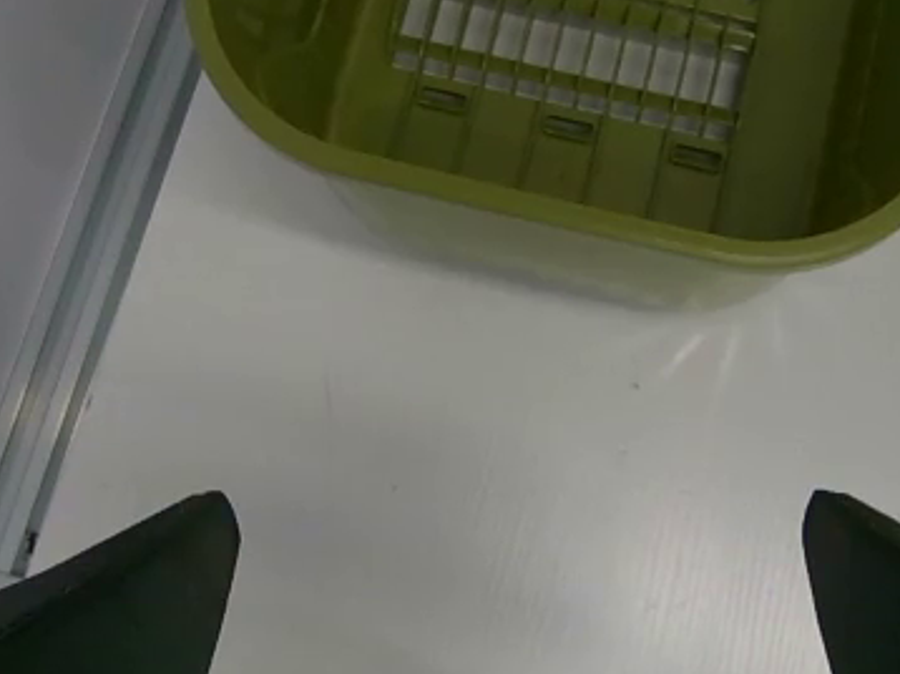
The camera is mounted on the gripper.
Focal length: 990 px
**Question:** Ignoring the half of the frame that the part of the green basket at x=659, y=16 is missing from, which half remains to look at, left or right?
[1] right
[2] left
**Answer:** 1

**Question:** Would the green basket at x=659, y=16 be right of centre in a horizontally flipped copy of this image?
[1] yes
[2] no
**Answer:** 2

